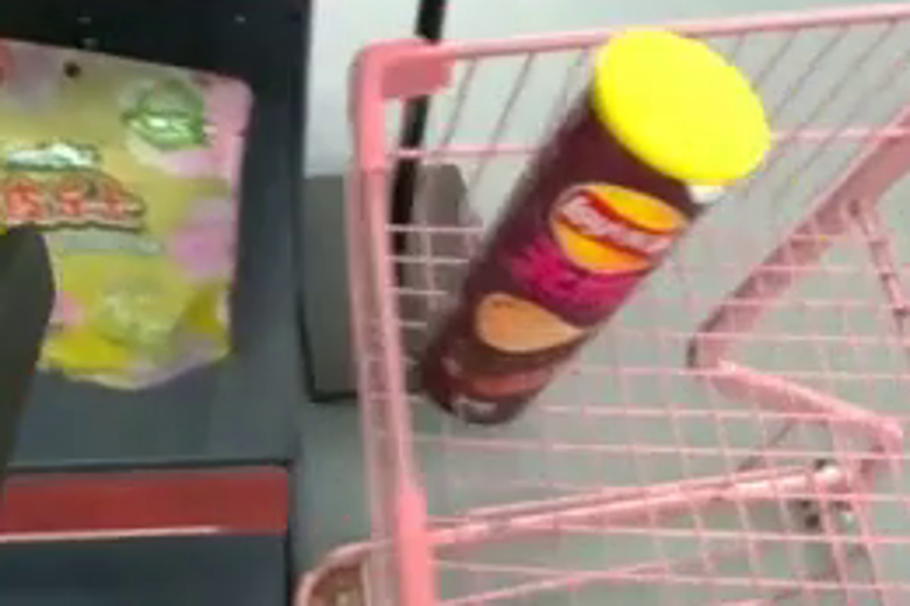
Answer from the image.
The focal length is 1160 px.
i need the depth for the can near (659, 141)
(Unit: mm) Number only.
408

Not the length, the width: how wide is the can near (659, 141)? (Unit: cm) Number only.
5.9

